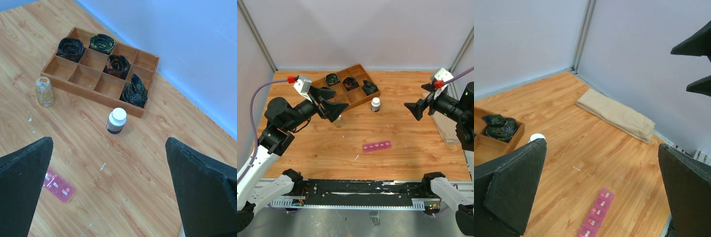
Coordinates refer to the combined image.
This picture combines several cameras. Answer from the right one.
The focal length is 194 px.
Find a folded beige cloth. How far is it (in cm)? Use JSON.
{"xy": [616, 114], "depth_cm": 79.8}
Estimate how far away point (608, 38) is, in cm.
87.4
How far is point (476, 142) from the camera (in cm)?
51.1
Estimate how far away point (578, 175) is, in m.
0.569
